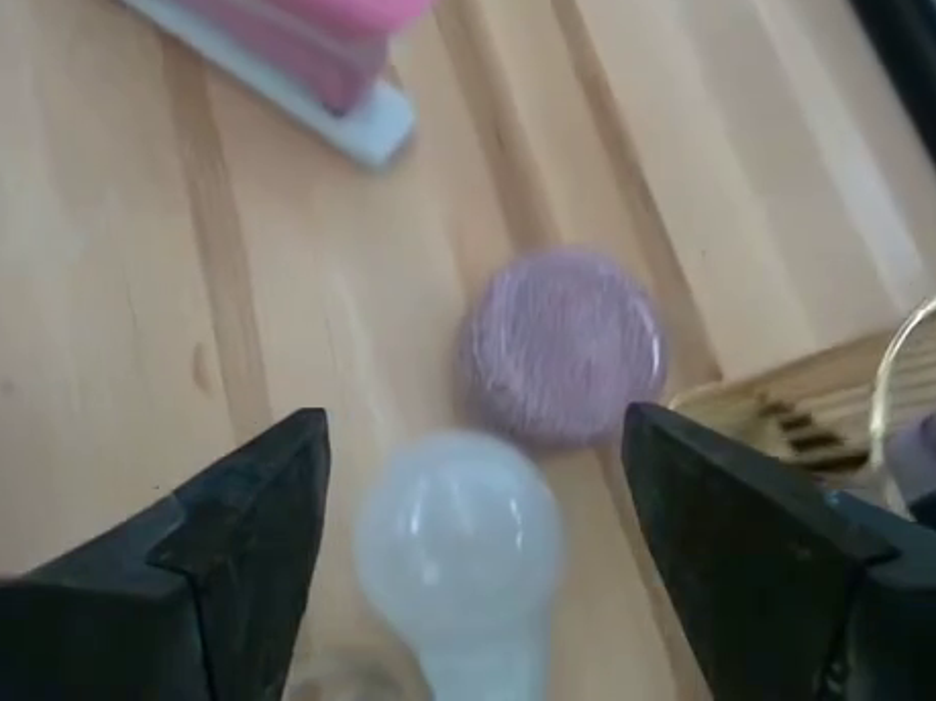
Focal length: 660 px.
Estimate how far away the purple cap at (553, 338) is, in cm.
19.5
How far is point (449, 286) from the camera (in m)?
0.235
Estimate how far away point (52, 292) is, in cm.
21.3
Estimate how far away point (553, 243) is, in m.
0.247
